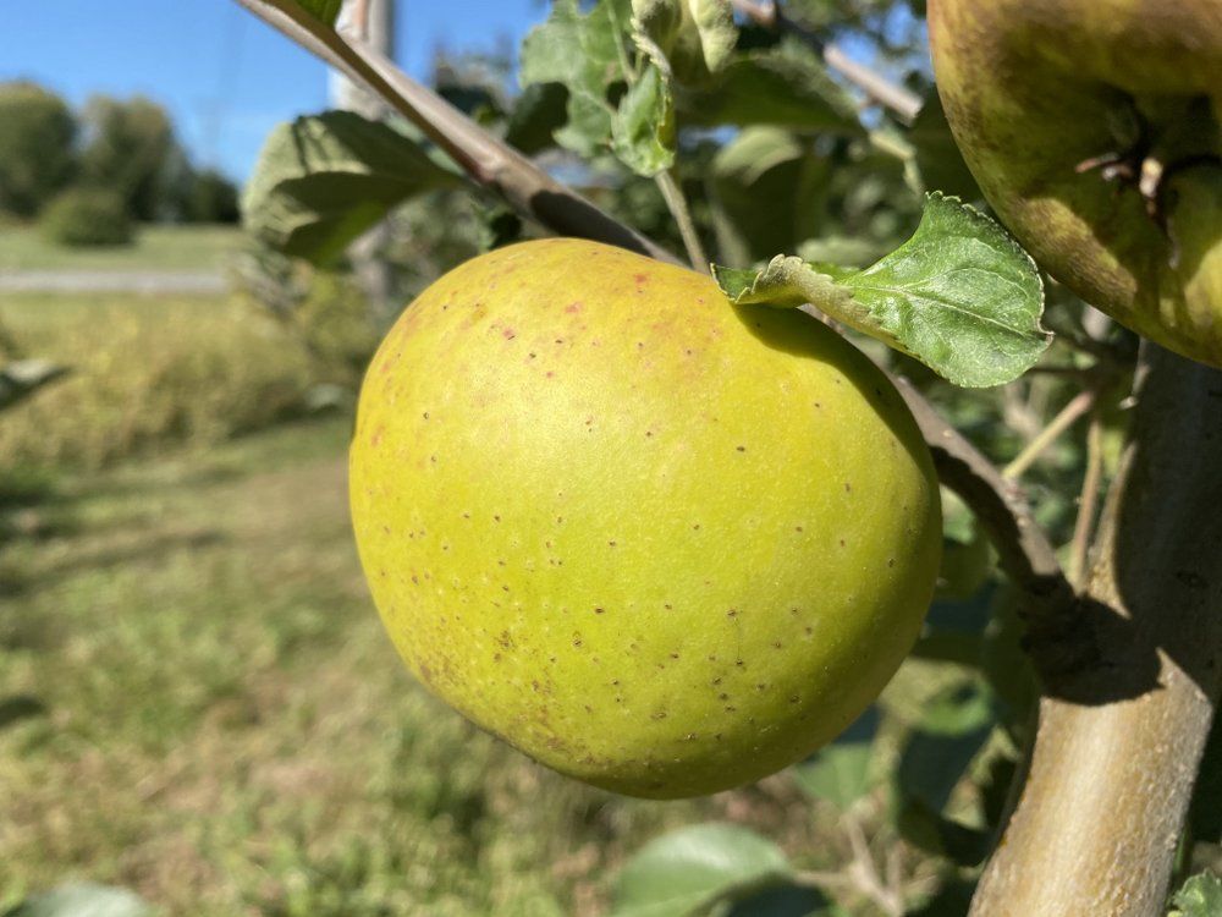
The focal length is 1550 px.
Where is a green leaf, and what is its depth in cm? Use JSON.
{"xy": [926, 296], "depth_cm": 19.5}
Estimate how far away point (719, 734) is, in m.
0.211
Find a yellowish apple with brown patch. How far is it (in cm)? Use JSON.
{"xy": [639, 519], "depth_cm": 20.1}
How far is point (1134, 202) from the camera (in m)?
0.173
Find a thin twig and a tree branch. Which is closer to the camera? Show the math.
Thin twig: pixel (1088, 501), depth ≈ 25.6 cm
Tree branch: pixel (1005, 536), depth ≈ 22.6 cm
Comparison: 22.6 < 25.6
Answer: tree branch
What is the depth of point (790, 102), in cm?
31.2
